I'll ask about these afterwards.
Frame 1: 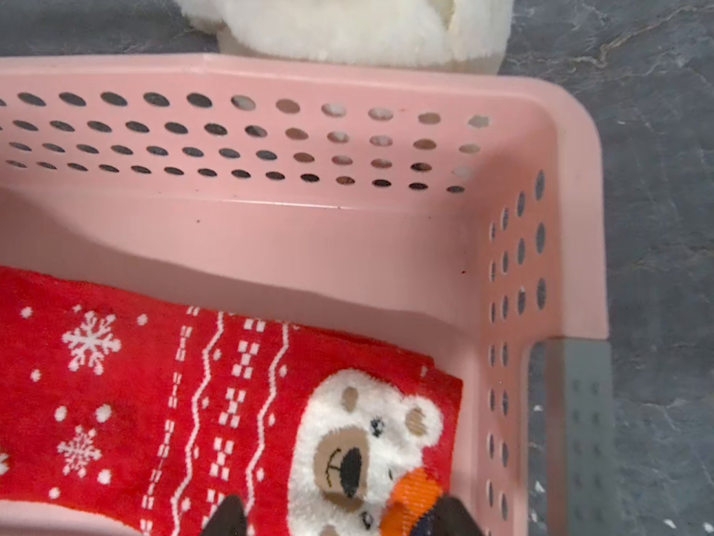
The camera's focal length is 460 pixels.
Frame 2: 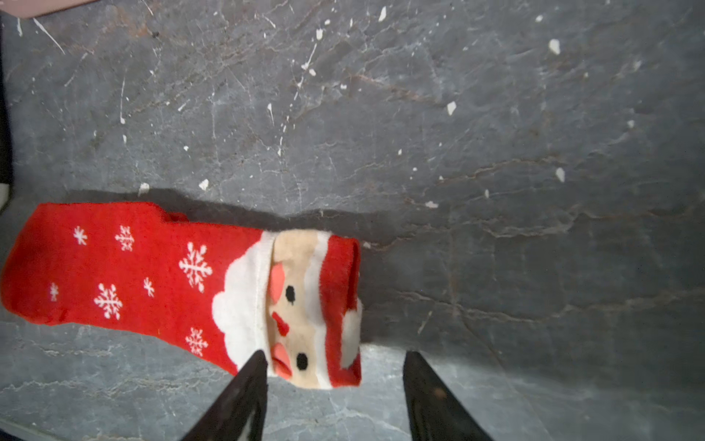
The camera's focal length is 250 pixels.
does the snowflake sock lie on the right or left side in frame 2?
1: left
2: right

1

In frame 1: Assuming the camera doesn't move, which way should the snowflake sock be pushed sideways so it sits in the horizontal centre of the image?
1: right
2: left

1

